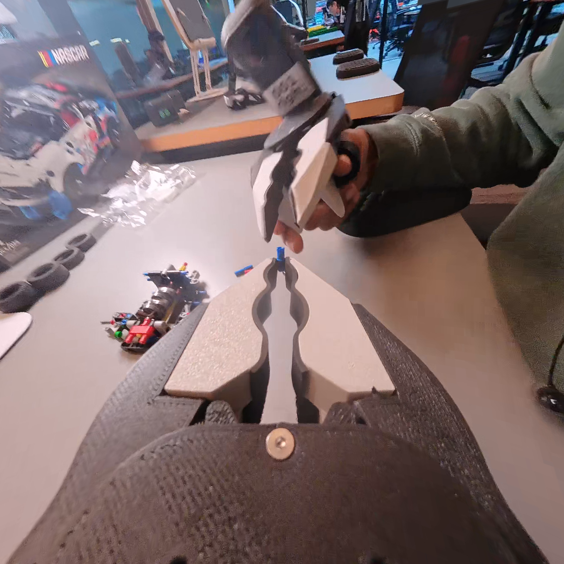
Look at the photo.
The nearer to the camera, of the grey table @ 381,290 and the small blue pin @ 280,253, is the small blue pin.
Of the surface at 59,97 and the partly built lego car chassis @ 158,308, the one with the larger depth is the surface at 59,97.
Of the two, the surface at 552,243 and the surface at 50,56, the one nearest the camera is the surface at 552,243.
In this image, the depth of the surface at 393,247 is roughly 280 mm.
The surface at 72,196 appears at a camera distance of 471 mm.
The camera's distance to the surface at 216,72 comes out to 1684 mm.
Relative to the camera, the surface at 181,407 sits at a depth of 60 mm.
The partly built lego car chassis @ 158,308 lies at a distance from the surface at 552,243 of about 339 mm.
